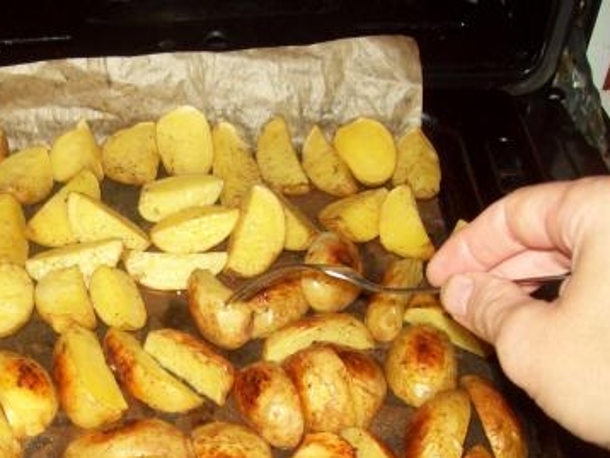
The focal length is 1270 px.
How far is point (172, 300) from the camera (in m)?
0.747
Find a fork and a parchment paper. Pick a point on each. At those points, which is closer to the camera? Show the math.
Fork: at (351, 278), depth ≈ 66.2 cm
Parchment paper: at (178, 82), depth ≈ 79.8 cm
Depths: 66.2 < 79.8
Closer: fork
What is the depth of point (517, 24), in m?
0.778
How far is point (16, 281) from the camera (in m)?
0.726
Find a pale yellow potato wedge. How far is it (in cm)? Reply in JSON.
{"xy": [130, 448], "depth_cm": 64.8}
